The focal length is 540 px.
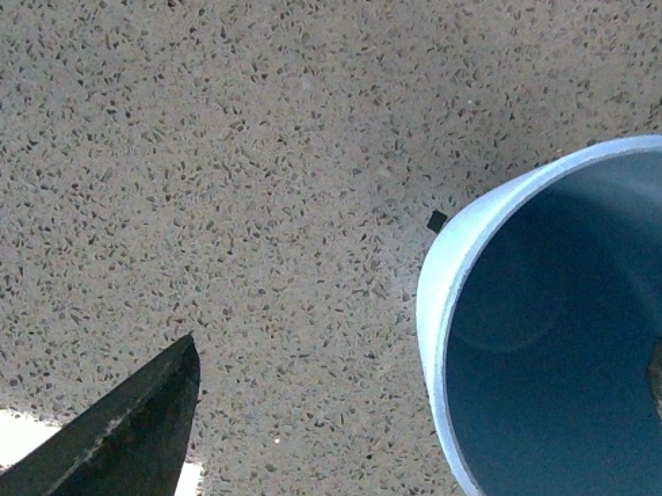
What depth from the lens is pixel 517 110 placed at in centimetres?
19.0

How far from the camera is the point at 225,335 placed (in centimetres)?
19.6

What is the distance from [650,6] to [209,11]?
0.160 metres

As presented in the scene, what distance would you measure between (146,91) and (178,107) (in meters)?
0.012

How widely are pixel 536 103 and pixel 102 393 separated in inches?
7.37

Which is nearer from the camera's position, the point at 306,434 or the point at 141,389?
the point at 141,389

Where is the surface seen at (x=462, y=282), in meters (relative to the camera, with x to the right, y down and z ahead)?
(0.021, 0.006, 0.086)

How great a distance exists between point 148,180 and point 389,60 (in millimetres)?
95

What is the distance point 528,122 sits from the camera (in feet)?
0.623

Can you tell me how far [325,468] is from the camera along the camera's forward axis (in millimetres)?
196

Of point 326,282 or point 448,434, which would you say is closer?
point 448,434

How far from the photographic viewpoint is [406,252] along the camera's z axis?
0.632ft

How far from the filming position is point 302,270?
0.636 ft

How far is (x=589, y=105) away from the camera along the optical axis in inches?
7.44

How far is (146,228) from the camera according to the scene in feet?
0.639

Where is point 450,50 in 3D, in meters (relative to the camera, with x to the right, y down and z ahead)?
(0.043, -0.071, 0.190)

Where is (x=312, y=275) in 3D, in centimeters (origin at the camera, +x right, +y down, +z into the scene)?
(-0.6, 1.0, 19.4)

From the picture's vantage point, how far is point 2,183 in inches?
7.72

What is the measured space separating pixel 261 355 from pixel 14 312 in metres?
0.089

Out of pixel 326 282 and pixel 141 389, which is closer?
pixel 141 389

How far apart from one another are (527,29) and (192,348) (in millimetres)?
163
